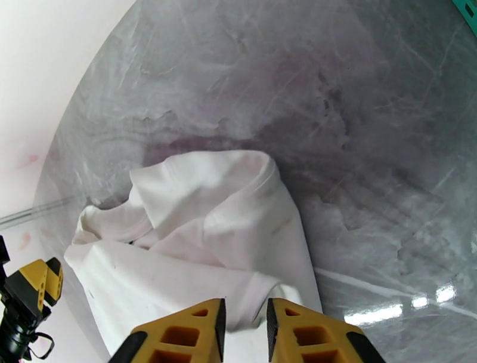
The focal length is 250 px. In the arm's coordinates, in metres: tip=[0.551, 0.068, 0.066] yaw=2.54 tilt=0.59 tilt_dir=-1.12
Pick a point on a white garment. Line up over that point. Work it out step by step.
White garment: pixel (211, 220)
Spot straight below the gripper: (268, 289)
Error right in the image ≈ -0.037 m
Error up in the image ≈ 0.024 m
Image right, in the arm's axes = (cos(yaw), sin(yaw)) = (cos(2.54), sin(2.54)) = (-0.824, 0.566)
Image up, in the arm's axes = (-sin(yaw), cos(yaw)) = (-0.566, -0.824)
Move = error right × image right + error up × image up = -0.037 × (-0.824, 0.566) + 0.024 × (-0.566, -0.824) = (0.017, -0.041) m
Goal = tip + move = (0.551, 0.068) + (0.017, -0.041) = (0.568, 0.027) m
Distance to move = √(0.017² + (-0.041)²) = 0.044 m
Lined up already (within 0.02 m)? 0.044 ≥ 0.02, so no
